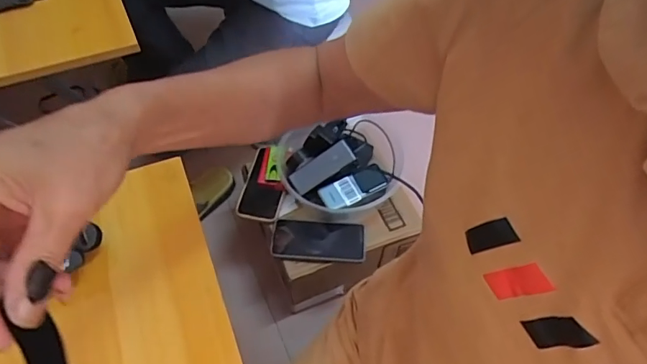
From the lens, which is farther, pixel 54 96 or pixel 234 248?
pixel 54 96

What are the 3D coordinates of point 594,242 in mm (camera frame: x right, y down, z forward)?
(119, 26, 204)

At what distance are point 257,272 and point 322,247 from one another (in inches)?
9.20

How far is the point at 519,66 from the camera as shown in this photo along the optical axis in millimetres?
232

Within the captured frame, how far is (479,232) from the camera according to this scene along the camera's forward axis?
268 millimetres

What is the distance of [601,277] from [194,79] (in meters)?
0.254

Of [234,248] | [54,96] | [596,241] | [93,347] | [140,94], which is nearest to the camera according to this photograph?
[596,241]

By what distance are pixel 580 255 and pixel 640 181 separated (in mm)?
46

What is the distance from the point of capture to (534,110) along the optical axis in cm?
22.7

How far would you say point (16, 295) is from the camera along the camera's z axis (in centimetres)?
20.5

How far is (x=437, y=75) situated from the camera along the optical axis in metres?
0.280

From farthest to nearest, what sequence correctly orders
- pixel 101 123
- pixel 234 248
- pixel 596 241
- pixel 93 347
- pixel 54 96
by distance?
pixel 54 96 → pixel 234 248 → pixel 93 347 → pixel 101 123 → pixel 596 241

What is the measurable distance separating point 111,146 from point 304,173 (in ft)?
2.042

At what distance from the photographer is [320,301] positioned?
95.3 centimetres

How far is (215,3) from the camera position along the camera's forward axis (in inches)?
41.10

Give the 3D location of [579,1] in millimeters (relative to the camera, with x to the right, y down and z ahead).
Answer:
(114, -80, 204)

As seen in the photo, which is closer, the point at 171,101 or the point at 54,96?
the point at 171,101

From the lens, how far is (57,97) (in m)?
1.188

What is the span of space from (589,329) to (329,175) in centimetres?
63.8

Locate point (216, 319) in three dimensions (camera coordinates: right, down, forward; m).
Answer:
(-0.098, 0.125, 0.426)

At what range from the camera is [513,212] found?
0.245 metres

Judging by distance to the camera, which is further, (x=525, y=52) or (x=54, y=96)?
(x=54, y=96)

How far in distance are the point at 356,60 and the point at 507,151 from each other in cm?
12.3
